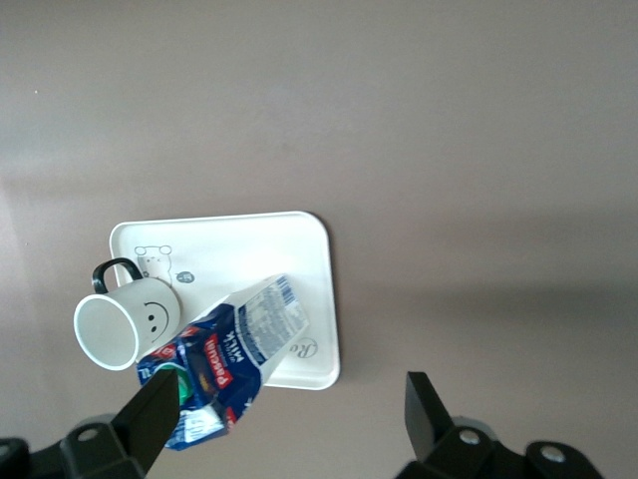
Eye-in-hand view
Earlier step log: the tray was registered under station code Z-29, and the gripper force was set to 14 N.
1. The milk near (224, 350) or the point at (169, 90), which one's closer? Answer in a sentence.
The milk near (224, 350) sits closer.
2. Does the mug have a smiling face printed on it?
Yes, a simple smiling face is printed on the side of the mug.
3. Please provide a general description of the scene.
A white rectangular tray rests on a plain greyish surface, with a white mug and a blue and white carton at its lower left. The mug has a dark handle and lies tipped over, and the carton extends past the edge of the tray. Dark gripper parts are visible along the bottom of the view.
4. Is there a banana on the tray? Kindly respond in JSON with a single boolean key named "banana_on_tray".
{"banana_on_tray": false}
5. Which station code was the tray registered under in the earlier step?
The tray was registered under station code Z-29.
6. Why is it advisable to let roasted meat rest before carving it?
Resting allows the juices to redistribute, so that less liquid is lost when the meat is carved.
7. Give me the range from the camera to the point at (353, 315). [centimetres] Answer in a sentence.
The point at (353, 315) sits about 44.6cm away.
